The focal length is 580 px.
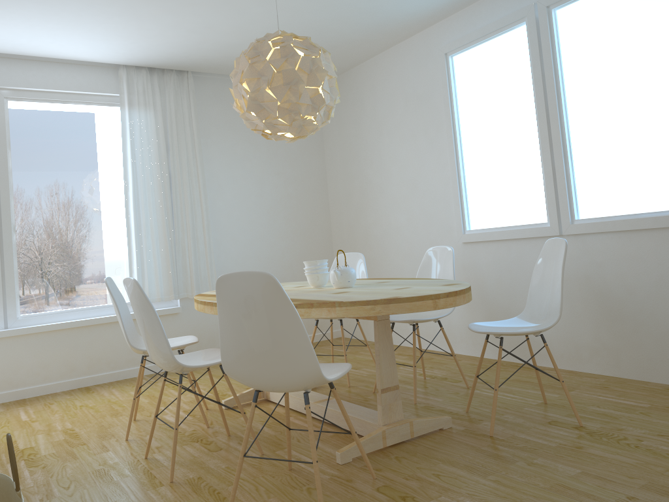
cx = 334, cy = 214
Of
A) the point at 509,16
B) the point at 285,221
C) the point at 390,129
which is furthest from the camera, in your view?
the point at 285,221

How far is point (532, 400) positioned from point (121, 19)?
145 inches

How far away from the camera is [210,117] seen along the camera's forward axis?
219 inches

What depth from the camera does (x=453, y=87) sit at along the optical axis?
15.1 feet

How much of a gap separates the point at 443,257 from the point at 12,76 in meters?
3.69

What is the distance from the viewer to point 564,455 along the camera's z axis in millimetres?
2429

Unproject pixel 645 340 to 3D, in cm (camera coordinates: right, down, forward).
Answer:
(184, 74, 341)

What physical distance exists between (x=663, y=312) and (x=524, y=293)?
0.97 m

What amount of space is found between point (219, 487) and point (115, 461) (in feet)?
2.44

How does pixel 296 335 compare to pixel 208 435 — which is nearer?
pixel 296 335

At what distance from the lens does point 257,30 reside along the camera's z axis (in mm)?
4549

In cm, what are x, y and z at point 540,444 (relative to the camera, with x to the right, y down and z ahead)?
(92, 102, 258)

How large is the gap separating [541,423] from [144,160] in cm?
382

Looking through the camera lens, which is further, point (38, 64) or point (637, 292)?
point (38, 64)

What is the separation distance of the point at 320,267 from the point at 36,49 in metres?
2.99

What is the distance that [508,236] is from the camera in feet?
13.7

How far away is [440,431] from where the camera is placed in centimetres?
287

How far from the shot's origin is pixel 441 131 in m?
4.75

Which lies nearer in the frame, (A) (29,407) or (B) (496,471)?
(B) (496,471)

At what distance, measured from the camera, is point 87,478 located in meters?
2.66

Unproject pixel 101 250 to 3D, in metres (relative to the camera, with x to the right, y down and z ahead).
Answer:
(-2.01, 0.31, 4.99)

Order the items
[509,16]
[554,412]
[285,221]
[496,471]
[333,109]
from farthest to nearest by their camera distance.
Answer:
[285,221] > [509,16] > [333,109] > [554,412] > [496,471]

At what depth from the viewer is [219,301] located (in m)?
2.13
